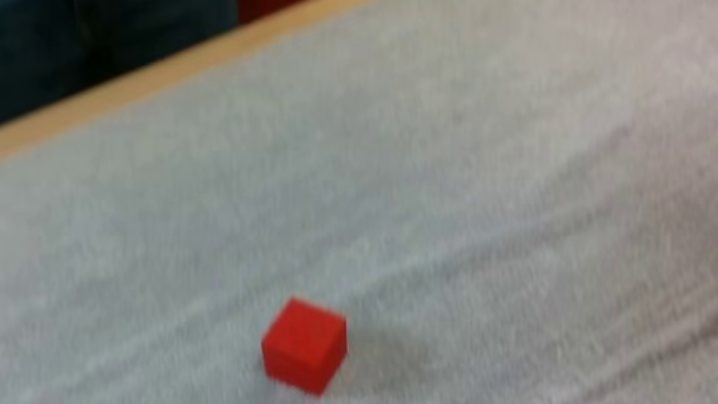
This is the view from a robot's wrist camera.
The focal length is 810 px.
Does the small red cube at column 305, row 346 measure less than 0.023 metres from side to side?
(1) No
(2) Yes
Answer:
(1)
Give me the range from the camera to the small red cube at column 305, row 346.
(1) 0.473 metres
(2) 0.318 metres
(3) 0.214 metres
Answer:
(1)
